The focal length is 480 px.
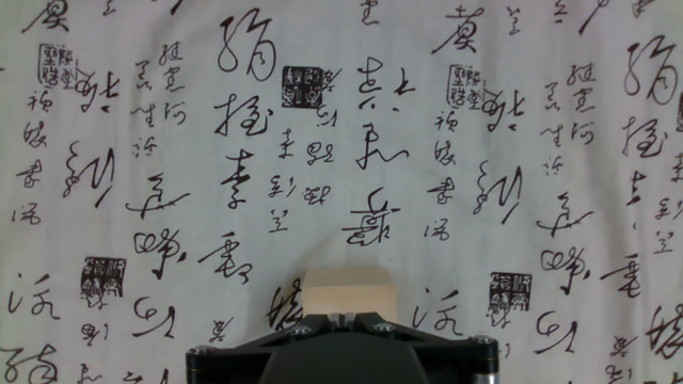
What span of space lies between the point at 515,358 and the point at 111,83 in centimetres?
36.3

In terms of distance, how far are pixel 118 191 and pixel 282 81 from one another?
0.145 metres

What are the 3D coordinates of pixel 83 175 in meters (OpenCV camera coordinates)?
(-0.192, -0.017, 0.355)

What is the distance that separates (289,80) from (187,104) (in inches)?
3.04

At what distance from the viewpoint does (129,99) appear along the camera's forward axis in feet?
1.161

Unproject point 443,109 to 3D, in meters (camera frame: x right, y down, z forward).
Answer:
(0.072, -0.066, 0.357)

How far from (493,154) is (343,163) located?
0.366 feet

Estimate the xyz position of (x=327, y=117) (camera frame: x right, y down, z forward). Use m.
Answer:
(-0.014, -0.060, 0.357)

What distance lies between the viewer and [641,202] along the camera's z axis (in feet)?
1.184

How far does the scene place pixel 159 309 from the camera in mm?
359

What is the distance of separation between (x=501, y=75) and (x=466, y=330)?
191mm

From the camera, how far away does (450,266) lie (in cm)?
36.2

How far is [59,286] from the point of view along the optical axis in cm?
35.8

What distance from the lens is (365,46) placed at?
35.4 cm

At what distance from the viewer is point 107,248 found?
0.358 m

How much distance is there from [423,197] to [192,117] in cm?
18.1

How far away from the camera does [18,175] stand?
0.353 m

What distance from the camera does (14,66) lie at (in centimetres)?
34.9
